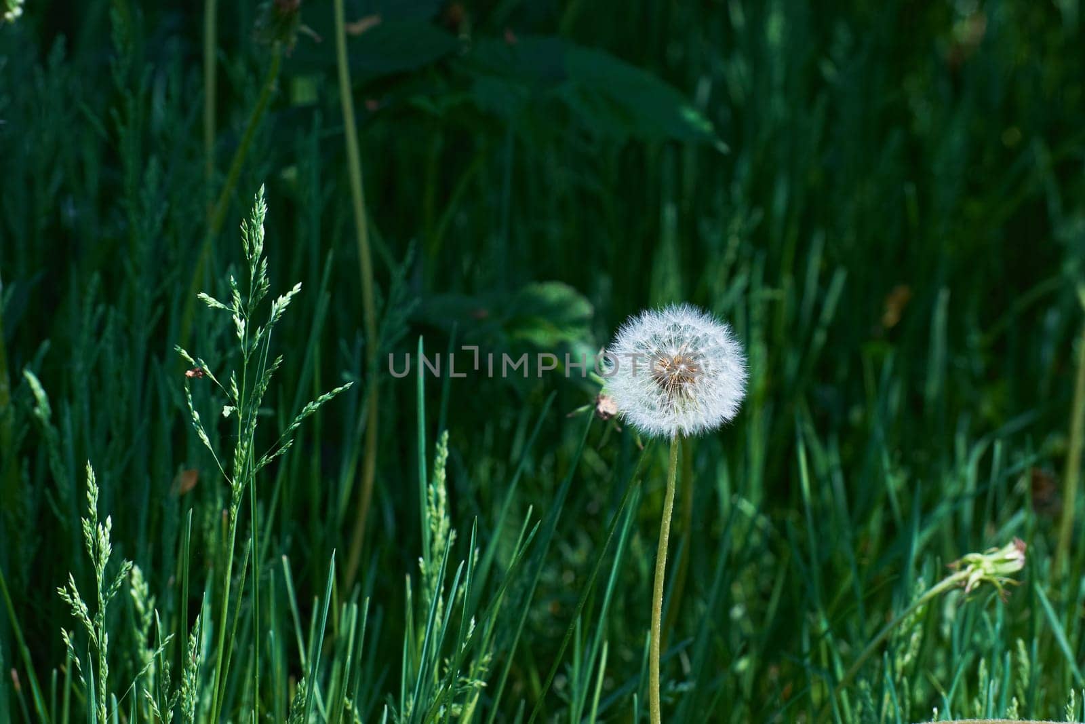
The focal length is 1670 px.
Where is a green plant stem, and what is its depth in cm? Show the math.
Position in the image: (228, 188)
Edge pixels: (180, 344), (278, 45)
Size in the image = sqrt((278 - 180)^2 + (344 - 45)^2) = 315 px
Actual size: about 12.0 cm
Depth = focal length * actual size / size in the image = 1670 * 12.0 / 315 = 63.6 cm
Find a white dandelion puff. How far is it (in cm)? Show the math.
Position in the image: (676, 371)
Edge pixels: (607, 362), (744, 381)
Size in the image = sqrt((744 - 607)^2 + (381 - 362)^2) = 138 px
Actual size: about 4.3 cm
Depth = focal length * actual size / size in the image = 1670 * 4.3 / 138 = 52.0 cm
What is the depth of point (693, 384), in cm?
50.9
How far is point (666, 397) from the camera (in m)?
0.509
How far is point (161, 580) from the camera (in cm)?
59.7
